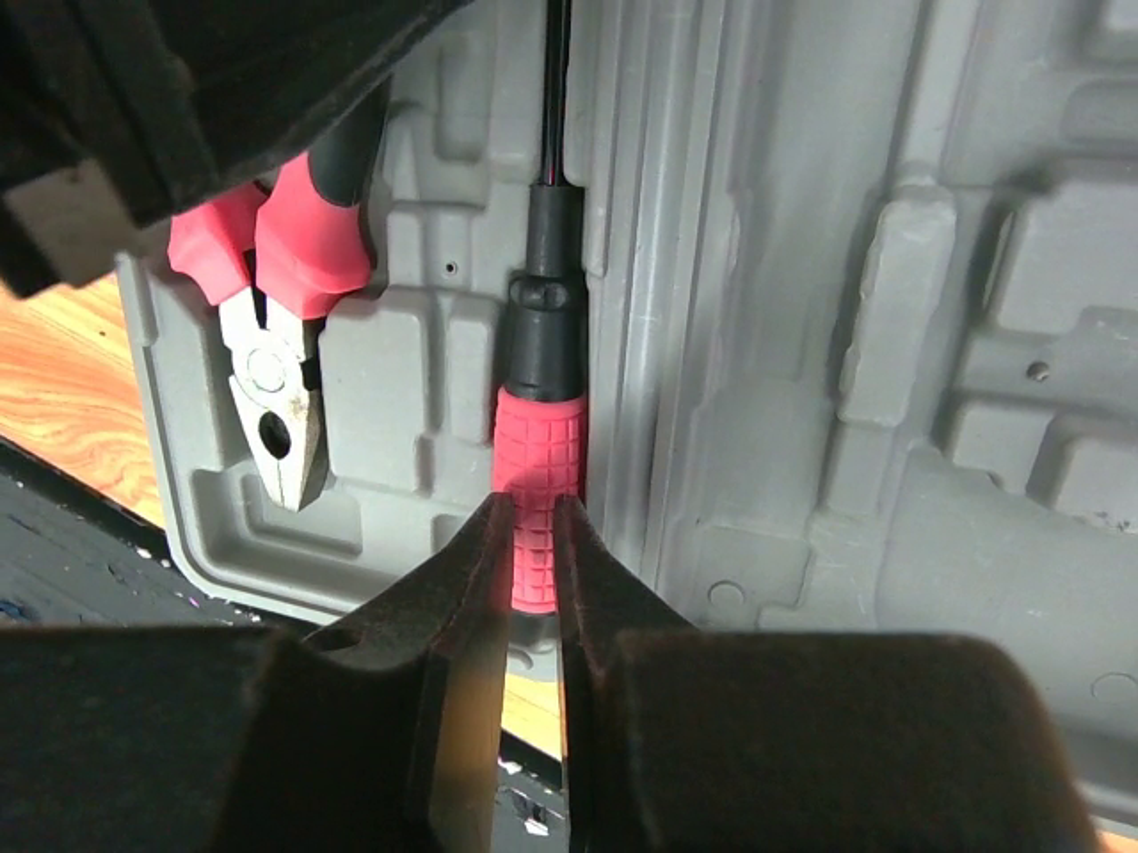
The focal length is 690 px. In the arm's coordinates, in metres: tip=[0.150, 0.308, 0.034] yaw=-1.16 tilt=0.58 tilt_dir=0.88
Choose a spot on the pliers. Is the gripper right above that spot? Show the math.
Pliers: at (297, 231)
Spot straight below the gripper: (534, 512)
Offset right in the image: about -0.050 m
Offset up in the image: about 0.058 m
Image right, in the arm's axes = (cos(yaw), sin(yaw)) = (cos(-1.16), sin(-1.16)) = (0.399, -0.917)
Image up, in the arm's axes = (-sin(yaw), cos(yaw)) = (0.917, 0.399)
Move = offset right * image right + offset up * image up = -0.050 * (0.399, -0.917) + 0.058 * (0.917, 0.399) = (0.033, 0.069) m
Target = tip + move = (0.150, 0.308) + (0.033, 0.069) = (0.183, 0.377) m
Distance to move = sqrt(0.033^2 + 0.069^2) = 0.076 m
Lined up (within 0.02 m)? 0.076 >= 0.02, so no
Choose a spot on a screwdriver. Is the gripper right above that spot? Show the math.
Screwdriver: at (543, 407)
Spot straight below the gripper: (534, 512)
Offset right in the image: about 0.003 m
Offset up in the image: about 0.025 m
Image right, in the arm's axes = (cos(yaw), sin(yaw)) = (cos(-1.16), sin(-1.16)) = (0.399, -0.917)
Image up, in the arm's axes = (-sin(yaw), cos(yaw)) = (0.917, 0.399)
Move = offset right * image right + offset up * image up = 0.003 * (0.399, -0.917) + 0.025 * (0.917, 0.399) = (0.024, 0.007) m
Target = tip + move = (0.150, 0.308) + (0.024, 0.007) = (0.174, 0.315) m
Distance to move = sqrt(0.024^2 + 0.007^2) = 0.025 m
Lined up (within 0.02 m)? 0.025 >= 0.02, so no
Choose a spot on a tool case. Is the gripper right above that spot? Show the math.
Tool case: at (863, 205)
Spot straight below the gripper: (534, 512)
Offset right in the image: about 0.059 m
Offset up in the image: about 0.064 m
Image right, in the arm's axes = (cos(yaw), sin(yaw)) = (cos(-1.16), sin(-1.16)) = (0.399, -0.917)
Image up, in the arm's axes = (-sin(yaw), cos(yaw)) = (0.917, 0.399)
Move = offset right * image right + offset up * image up = 0.059 * (0.399, -0.917) + 0.064 * (0.917, 0.399) = (0.082, -0.029) m
Target = tip + move = (0.150, 0.308) + (0.082, -0.029) = (0.232, 0.279) m
Distance to move = sqrt(0.082^2 + (-0.029)^2) = 0.087 m
Lined up (within 0.02 m)? 0.087 >= 0.02, so no
